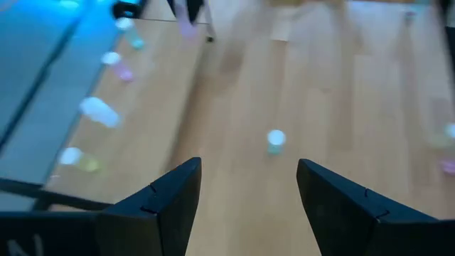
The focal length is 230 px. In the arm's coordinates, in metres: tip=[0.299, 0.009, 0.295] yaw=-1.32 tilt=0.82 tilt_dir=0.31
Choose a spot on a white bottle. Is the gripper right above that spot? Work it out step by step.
White bottle: at (95, 109)
Going straight down, the gripper lands at: (248, 225)
Offset right in the image ≈ -0.244 m
Offset up in the image ≈ 0.169 m
Image right, in the arm's axes = (cos(yaw), sin(yaw)) = (cos(-1.32), sin(-1.32)) = (0.248, -0.969)
Image up, in the arm's axes = (-sin(yaw), cos(yaw)) = (0.969, 0.248)
Move = offset right · image right + offset up · image up = -0.244 · (0.248, -0.969) + 0.169 · (0.969, 0.248) = (0.103, 0.278) m
Target = tip + move = (0.299, 0.009) + (0.103, 0.278) = (0.402, 0.287) m
Length of the move = √(0.103² + 0.278²) = 0.296 m
Lined up (within 0.02 m)? 0.296 ≥ 0.02, so no
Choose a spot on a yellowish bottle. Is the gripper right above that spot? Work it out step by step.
Yellowish bottle: at (73, 157)
Going straight down, the gripper lands at: (248, 225)
Offset right in the image ≈ -0.258 m
Offset up in the image ≈ 0.087 m
Image right, in the arm's axes = (cos(yaw), sin(yaw)) = (cos(-1.32), sin(-1.32)) = (0.248, -0.969)
Image up, in the arm's axes = (-sin(yaw), cos(yaw)) = (0.969, 0.248)
Move = offset right · image right + offset up · image up = -0.258 · (0.248, -0.969) + 0.087 · (0.969, 0.248) = (0.020, 0.272) m
Target = tip + move = (0.299, 0.009) + (0.020, 0.272) = (0.319, 0.281) m
Length of the move = √(0.020² + 0.272²) = 0.273 m
Lined up (within 0.02 m)? 0.273 ≥ 0.02, so no
